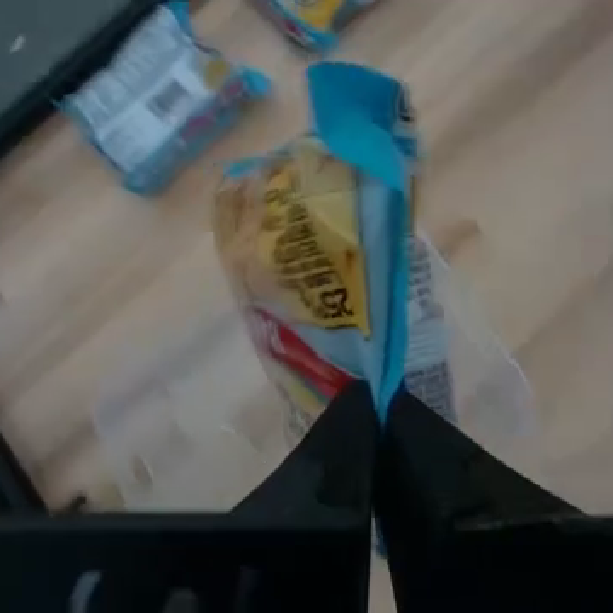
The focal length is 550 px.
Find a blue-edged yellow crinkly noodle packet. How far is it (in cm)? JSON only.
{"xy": [160, 103], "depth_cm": 37.6}
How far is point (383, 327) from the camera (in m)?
0.101
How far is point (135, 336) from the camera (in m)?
0.372
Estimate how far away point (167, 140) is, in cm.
37.0
